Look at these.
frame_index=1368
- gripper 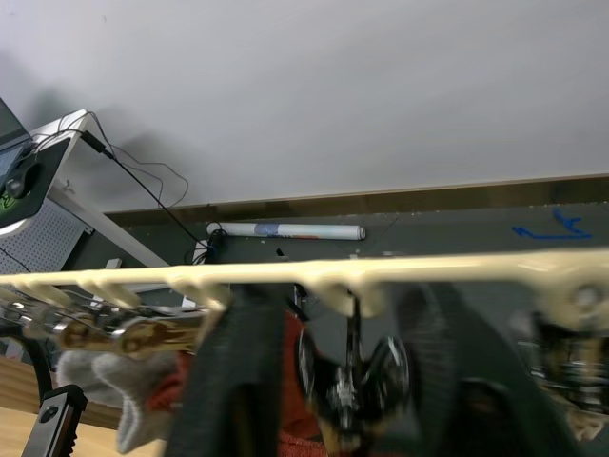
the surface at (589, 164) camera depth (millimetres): 886
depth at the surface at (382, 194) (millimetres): 1129
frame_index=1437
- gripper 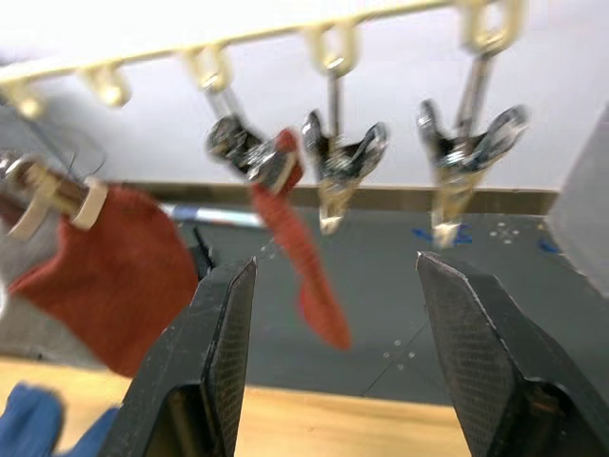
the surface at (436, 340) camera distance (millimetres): 95
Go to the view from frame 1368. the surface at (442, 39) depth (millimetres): 733
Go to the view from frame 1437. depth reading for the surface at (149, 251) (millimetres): 278
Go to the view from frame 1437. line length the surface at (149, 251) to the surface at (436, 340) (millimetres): 237
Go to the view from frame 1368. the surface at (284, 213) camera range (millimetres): 1347
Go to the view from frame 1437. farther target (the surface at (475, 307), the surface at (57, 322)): surface at (57, 322)
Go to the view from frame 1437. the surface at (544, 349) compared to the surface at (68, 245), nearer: surface at (544, 349)
